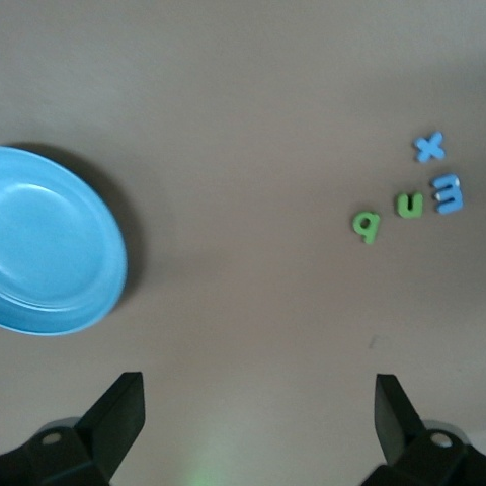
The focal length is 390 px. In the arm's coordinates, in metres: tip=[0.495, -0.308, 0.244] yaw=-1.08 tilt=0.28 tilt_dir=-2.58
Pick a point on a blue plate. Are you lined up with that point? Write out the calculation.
Blue plate: pixel (43, 260)
Going straight down, the gripper lands at: (268, 220)
Gap right in the image: about -0.235 m
Gap up in the image: about -0.037 m
Image right, in the arm's axes = (cos(yaw), sin(yaw)) = (cos(-1.08), sin(-1.08)) = (0.471, -0.882)
Image up, in the arm's axes = (-sin(yaw), cos(yaw)) = (0.882, 0.471)
Move = gap right * image right + gap up * image up = -0.235 * (0.471, -0.882) + (-0.037) * (0.882, 0.471) = (-0.143, 0.190) m
New position = tip + move = (0.495, -0.308) + (-0.143, 0.190) = (0.352, -0.118) m
Length of the move = sqrt((-0.143)^2 + 0.190^2) = 0.238 m
Lined up (within 0.02 m)? 0.238 >= 0.02, so no
